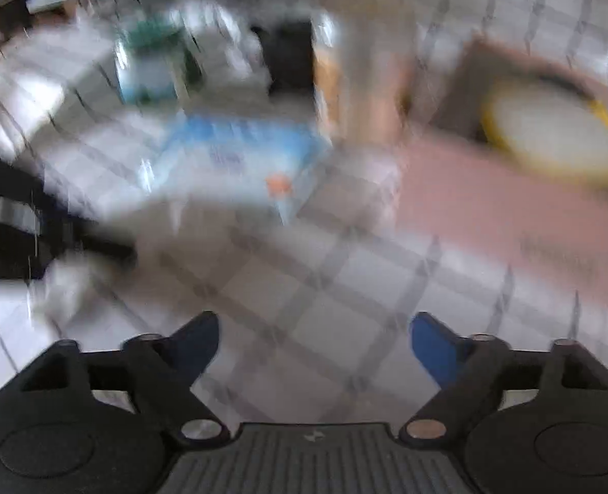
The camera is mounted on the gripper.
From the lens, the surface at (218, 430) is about 2.3 inches away.
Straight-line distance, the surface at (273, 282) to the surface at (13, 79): 18.7 inches.
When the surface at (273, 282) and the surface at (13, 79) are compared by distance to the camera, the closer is the surface at (273, 282).
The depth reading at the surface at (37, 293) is 8.1 inches.
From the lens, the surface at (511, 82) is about 9.8 inches away.
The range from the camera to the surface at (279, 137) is 11.1 inches.
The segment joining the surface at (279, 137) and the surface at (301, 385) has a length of 7.2 inches.
